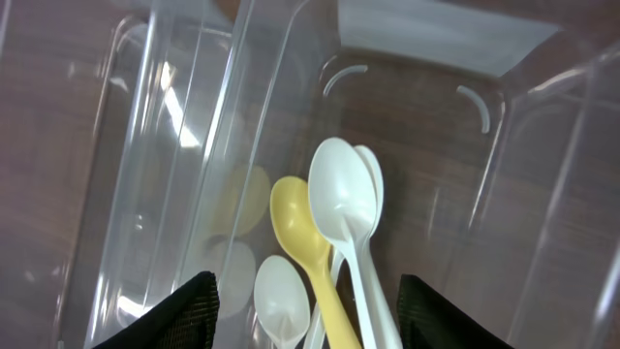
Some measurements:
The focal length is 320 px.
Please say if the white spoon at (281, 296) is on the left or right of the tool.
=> Left.
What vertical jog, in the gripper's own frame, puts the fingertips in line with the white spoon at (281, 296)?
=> Down by 79 millimetres.
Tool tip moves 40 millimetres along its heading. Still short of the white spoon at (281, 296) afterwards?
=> Yep.
